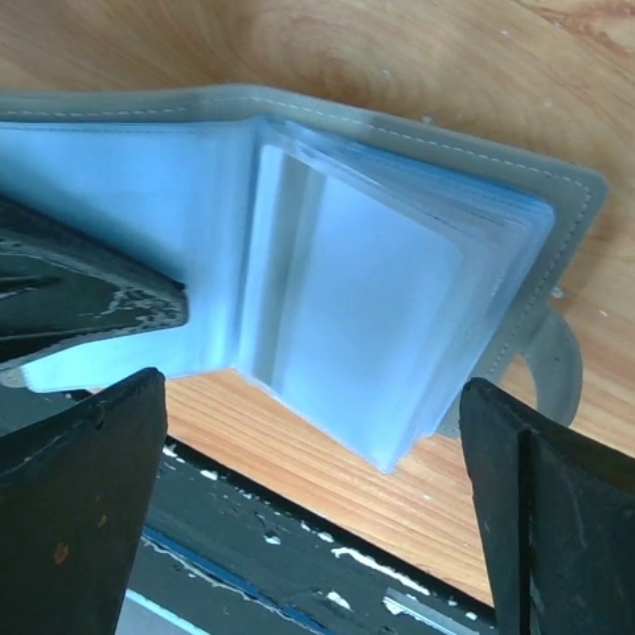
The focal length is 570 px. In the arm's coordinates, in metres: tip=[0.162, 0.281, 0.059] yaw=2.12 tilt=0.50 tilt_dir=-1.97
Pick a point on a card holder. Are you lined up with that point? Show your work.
Card holder: pixel (357, 254)
Spot straight below the gripper: (327, 358)
Gap right in the picture ≈ 0.011 m
Gap up in the picture ≈ 0.035 m
Picture right, in the arm's axes = (cos(yaw), sin(yaw)) = (cos(2.12), sin(2.12)) = (-0.522, 0.853)
Picture up, in the arm's axes = (-sin(yaw), cos(yaw)) = (-0.853, -0.522)
Move = gap right × picture right + gap up × picture up = 0.011 × (-0.522, 0.853) + 0.035 × (-0.853, -0.522) = (-0.036, -0.009) m
New position = tip + move = (0.162, 0.281) + (-0.036, -0.009) = (0.126, 0.272) m
Distance to move = √((-0.036)² + (-0.009)²) = 0.037 m
Lined up (within 0.02 m)? 0.037 ≥ 0.02, so no
